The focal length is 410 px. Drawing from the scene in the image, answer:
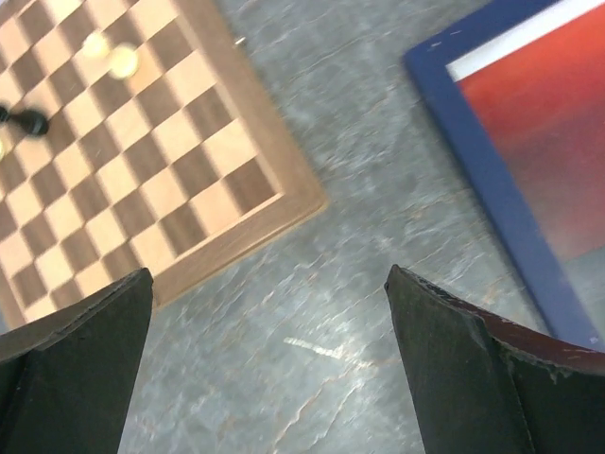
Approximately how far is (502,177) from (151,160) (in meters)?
0.240

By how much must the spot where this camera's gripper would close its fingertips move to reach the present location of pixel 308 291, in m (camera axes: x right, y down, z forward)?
(0.016, 0.028, 0.153)

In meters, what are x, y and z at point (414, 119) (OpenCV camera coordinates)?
(0.076, -0.074, 0.286)

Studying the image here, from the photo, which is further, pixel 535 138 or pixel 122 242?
pixel 122 242

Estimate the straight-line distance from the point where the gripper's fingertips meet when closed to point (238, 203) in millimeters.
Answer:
146

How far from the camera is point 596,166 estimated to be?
0.259 meters

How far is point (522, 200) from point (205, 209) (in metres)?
0.206

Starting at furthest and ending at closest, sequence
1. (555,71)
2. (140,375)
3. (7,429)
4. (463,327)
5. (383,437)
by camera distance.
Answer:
(140,375) > (383,437) > (555,71) > (463,327) > (7,429)

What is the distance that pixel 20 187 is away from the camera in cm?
32.5

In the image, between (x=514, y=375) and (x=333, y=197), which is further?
(x=333, y=197)

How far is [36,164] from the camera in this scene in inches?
12.66

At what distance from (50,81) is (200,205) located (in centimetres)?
16.9

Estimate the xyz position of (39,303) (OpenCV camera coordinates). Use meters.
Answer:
(-0.217, 0.063, 0.322)

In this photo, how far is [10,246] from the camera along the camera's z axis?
32.8 cm

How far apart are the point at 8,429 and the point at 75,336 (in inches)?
0.98

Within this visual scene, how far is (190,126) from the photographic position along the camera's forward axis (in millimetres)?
293

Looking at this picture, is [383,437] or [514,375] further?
[383,437]

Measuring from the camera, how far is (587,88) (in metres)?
0.258

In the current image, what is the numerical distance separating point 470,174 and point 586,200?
7.2 cm

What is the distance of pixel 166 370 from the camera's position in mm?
326

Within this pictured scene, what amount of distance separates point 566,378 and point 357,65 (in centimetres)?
27.0

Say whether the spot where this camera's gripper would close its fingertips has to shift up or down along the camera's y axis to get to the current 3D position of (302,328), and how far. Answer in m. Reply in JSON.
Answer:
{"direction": "down", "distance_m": 0.056}

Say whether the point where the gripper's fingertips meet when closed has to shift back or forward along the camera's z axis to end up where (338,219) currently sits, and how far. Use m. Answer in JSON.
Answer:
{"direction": "forward", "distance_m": 0.148}

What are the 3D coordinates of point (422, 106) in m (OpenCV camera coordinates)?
(0.081, -0.082, 0.285)

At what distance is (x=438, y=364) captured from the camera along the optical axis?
0.356ft

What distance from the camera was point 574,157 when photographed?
261 mm

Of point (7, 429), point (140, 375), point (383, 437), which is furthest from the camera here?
point (140, 375)
